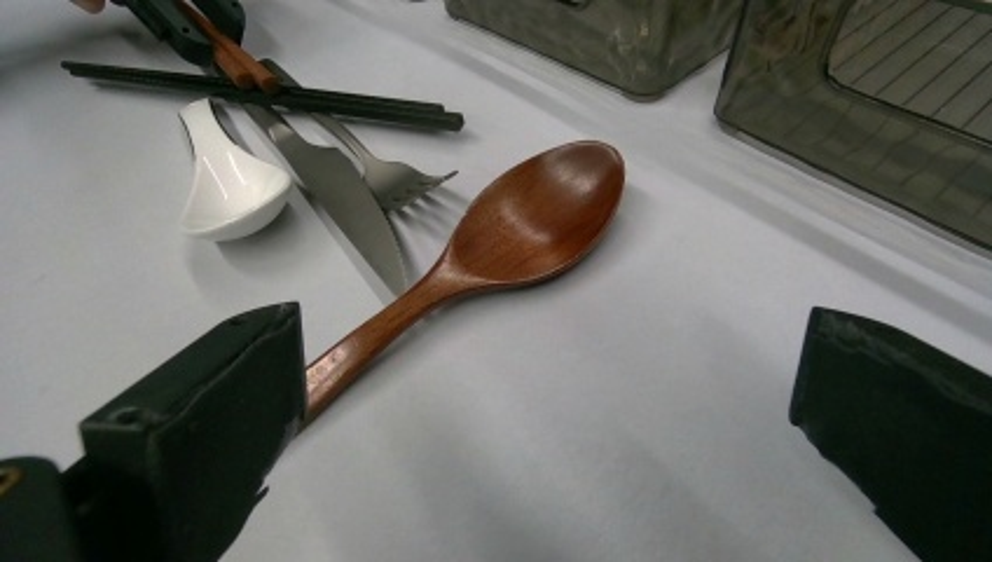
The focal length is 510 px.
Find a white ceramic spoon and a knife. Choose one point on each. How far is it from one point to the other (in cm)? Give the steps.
White ceramic spoon: at (239, 193), depth ≈ 19.1 cm
Knife: at (326, 169), depth ≈ 20.9 cm
Gap in the image plane ≈ 3.0 cm
Depth gap = 20.9 − 19.1 = 1.8 cm
Straight-line distance = √(gap in the image plane² + depth gap²) = √(3.0² + 1.8²) = 3.5 cm
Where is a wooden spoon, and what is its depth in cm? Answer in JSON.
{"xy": [534, 218], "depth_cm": 16.6}
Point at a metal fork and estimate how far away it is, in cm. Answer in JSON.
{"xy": [398, 181], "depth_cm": 20.2}
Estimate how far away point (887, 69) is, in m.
0.207
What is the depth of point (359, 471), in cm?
13.4
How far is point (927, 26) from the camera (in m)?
0.221
